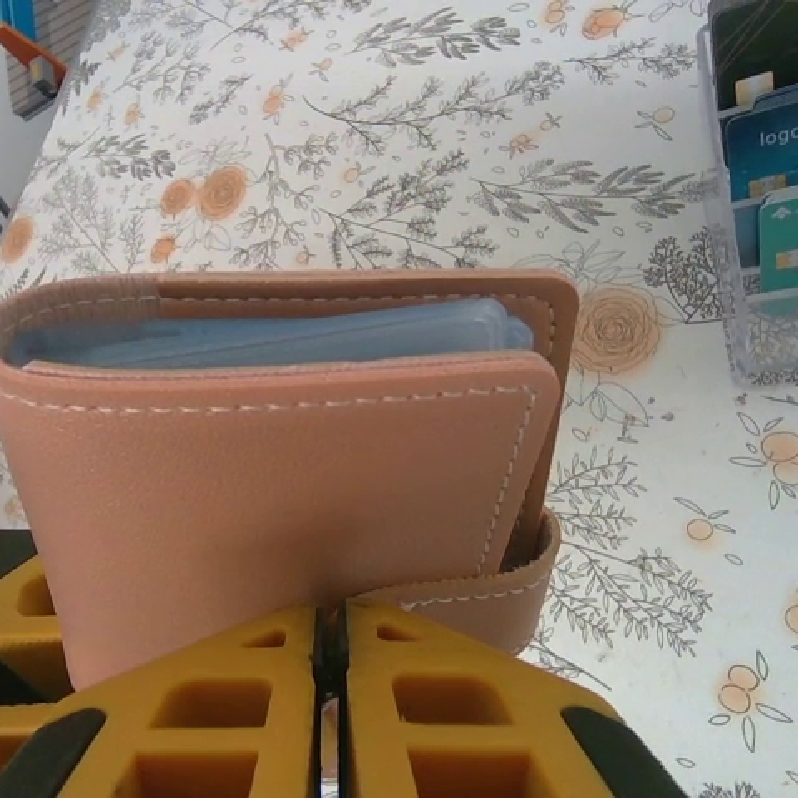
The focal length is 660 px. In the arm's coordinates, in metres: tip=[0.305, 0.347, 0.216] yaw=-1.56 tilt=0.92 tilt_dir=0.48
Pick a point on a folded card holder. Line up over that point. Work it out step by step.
Folded card holder: at (276, 466)
Going straight down, the gripper lands at: (589, 623)
Offset right in the image ~ 0.008 m, after correcting for the viewing angle (in raw pixels, the point is left of the landing spot)
Offset up in the image ~ 0.019 m
Image right, in the arm's axes = (cos(yaw), sin(yaw)) = (cos(-1.56), sin(-1.56)) = (0.011, -1.000)
Image up, in the arm's axes = (-sin(yaw), cos(yaw)) = (1.000, 0.011)
Move = offset right * image right + offset up * image up = 0.008 * (0.011, -1.000) + 0.019 * (1.000, 0.011) = (0.019, -0.008) m
Goal = tip + move = (0.305, 0.347) + (0.019, -0.008) = (0.324, 0.339) m
Distance to move = sqrt(0.019**2 + (-0.008)**2) = 0.021 m
Lined up before the move (within 0.02 m)? 0.021 >= 0.02, so no
